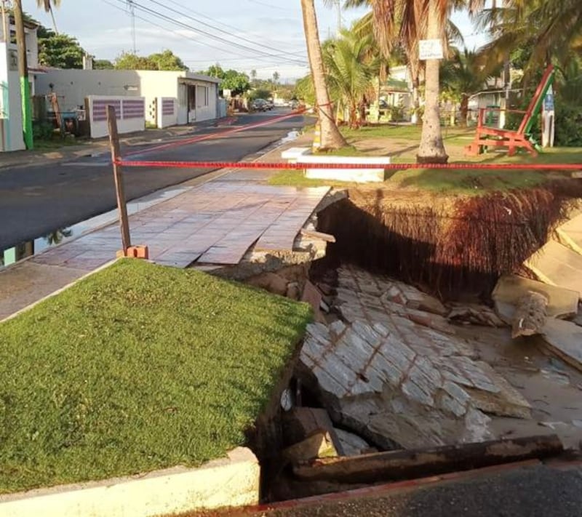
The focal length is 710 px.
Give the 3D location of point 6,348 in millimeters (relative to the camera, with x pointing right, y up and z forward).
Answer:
(-1643, -520, 4121)

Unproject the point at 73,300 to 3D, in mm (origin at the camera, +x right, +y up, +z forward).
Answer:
(-1494, -290, 4914)

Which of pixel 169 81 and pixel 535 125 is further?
pixel 169 81

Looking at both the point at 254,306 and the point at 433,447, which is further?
the point at 254,306

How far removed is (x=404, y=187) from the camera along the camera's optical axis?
12.2 m

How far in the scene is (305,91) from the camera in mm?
33031

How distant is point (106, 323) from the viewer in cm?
450

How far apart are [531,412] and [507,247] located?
4900 millimetres

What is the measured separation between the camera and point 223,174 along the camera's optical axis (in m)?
15.8

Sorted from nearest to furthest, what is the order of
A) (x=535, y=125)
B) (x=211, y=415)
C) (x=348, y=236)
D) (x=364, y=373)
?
(x=211, y=415)
(x=364, y=373)
(x=348, y=236)
(x=535, y=125)

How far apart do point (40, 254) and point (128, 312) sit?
305 centimetres

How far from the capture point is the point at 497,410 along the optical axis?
7008 millimetres

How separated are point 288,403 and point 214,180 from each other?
9979mm

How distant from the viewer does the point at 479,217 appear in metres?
11.5

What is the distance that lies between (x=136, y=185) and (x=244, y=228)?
21.8 feet

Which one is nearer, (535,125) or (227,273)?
(227,273)

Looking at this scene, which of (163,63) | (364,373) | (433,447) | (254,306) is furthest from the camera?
(163,63)

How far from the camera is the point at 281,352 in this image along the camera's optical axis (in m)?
4.38

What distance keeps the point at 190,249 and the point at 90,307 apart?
8.84ft

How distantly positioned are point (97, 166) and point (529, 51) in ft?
76.5

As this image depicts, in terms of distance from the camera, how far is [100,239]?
8125mm

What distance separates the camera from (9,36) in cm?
2356

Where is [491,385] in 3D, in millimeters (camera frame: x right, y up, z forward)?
(2116, -1337, 7543)
